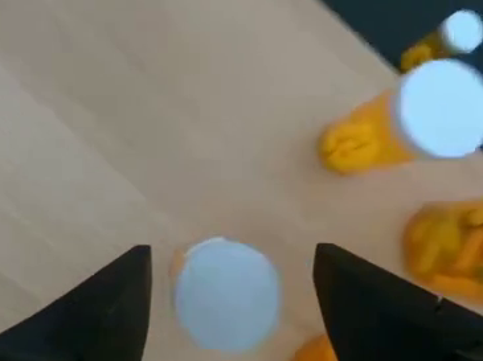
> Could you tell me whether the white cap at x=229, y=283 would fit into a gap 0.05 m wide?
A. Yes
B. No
A.
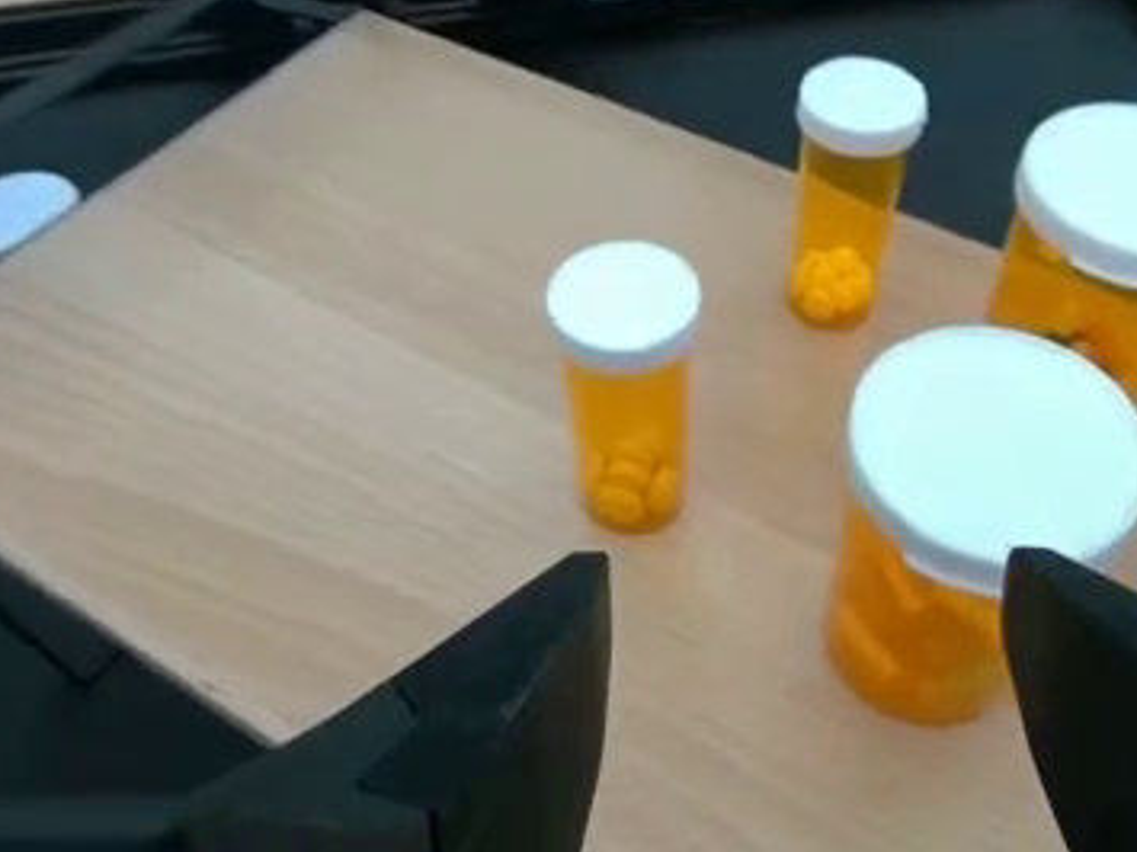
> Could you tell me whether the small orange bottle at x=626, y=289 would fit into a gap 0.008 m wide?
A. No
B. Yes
A.
